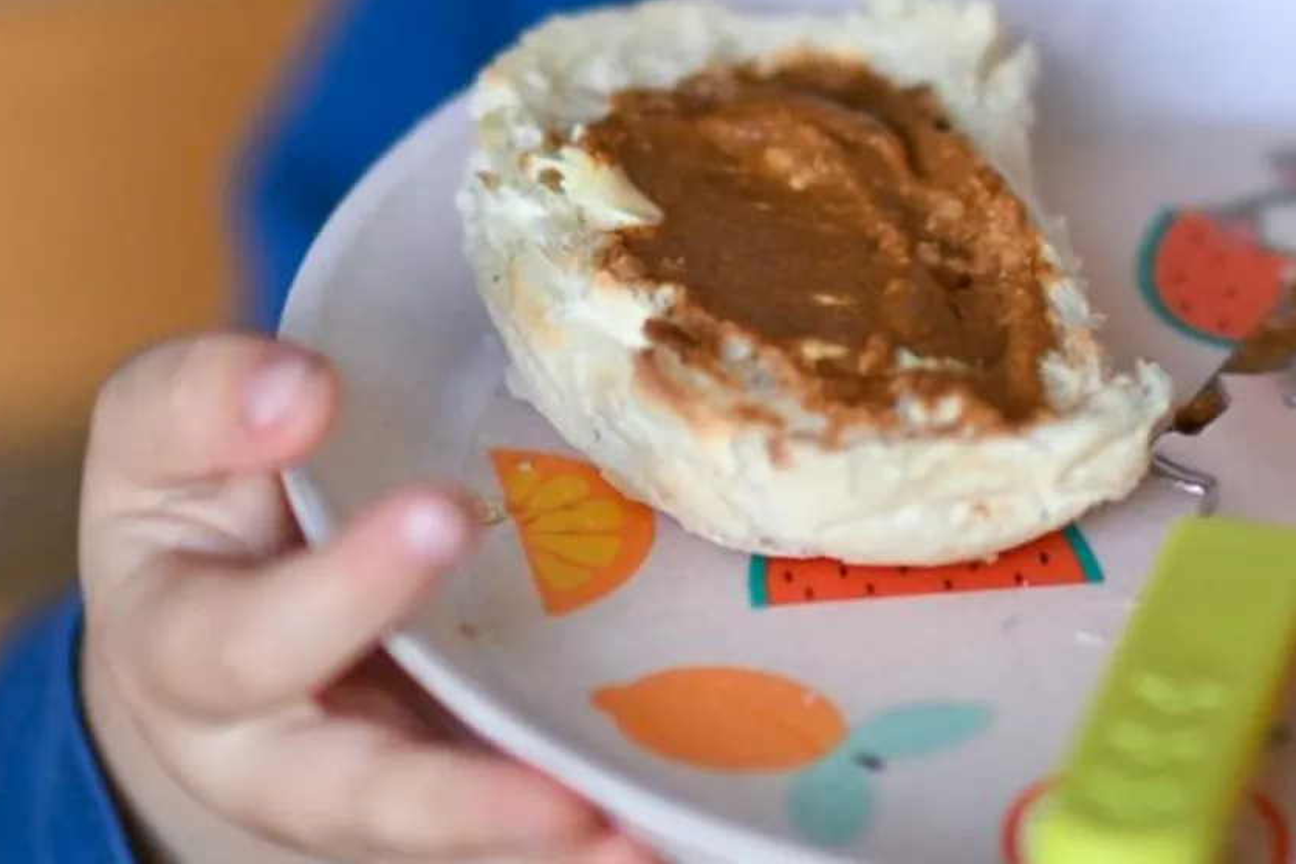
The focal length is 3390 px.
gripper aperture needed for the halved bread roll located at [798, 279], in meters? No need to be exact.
0.07 meters
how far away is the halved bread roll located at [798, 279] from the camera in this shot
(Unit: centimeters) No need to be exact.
41 centimeters
